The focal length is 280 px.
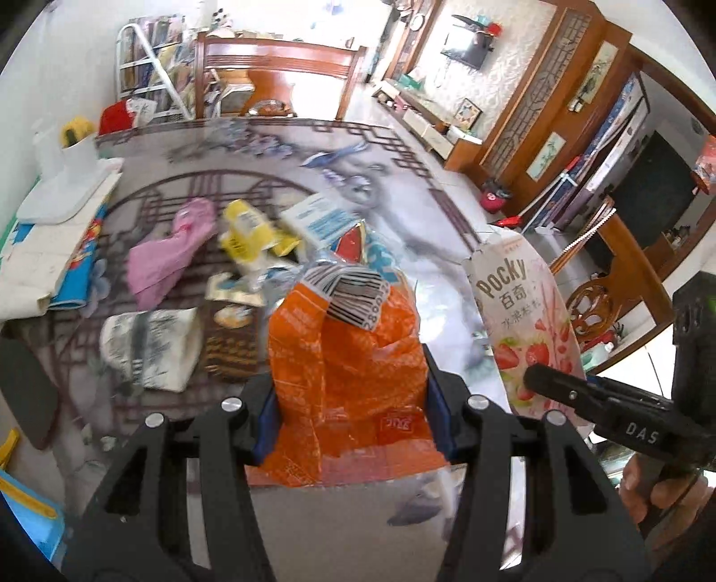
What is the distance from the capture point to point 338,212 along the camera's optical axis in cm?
25.5

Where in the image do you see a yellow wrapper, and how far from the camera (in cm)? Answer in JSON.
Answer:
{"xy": [251, 233], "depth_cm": 23.6}

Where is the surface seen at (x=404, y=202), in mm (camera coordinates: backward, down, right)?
(-456, -134, 83)

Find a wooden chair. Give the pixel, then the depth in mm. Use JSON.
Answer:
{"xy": [278, 76], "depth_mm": 505}

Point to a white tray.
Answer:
[63,197]

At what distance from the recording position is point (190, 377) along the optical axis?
0.205 m

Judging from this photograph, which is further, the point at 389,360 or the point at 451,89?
the point at 451,89

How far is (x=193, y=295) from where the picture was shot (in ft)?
0.824

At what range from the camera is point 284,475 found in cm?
7.9

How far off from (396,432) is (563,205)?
2946 mm

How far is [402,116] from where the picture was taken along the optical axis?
2872mm

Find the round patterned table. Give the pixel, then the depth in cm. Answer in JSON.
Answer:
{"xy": [403, 188], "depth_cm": 48.4}

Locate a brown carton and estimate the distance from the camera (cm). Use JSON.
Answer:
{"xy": [233, 340], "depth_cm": 20.7}

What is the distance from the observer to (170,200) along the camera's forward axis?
1.032ft

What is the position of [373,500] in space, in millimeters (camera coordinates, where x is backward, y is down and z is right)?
(-185, 193, 15)

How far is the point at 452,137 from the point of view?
2300mm

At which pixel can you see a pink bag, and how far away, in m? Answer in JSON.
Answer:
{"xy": [170, 255], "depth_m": 0.230}

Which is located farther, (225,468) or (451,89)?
(451,89)

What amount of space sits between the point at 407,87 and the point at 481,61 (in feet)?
3.822

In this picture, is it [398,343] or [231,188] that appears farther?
[231,188]

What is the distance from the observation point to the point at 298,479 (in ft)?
0.253

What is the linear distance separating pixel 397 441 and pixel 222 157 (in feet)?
1.576

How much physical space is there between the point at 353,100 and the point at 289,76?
3.159 meters
